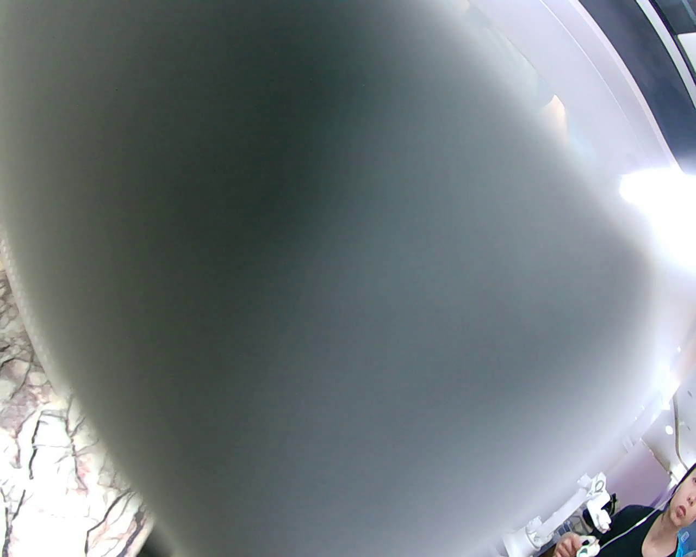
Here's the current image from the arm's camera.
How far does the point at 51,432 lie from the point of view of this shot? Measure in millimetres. 277 millimetres
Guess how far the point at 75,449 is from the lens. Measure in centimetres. 28.8 centimetres
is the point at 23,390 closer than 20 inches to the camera yes
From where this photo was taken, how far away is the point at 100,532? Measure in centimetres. 22.6 centimetres
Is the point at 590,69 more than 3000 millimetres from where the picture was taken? no
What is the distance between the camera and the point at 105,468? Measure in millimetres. 299 millimetres
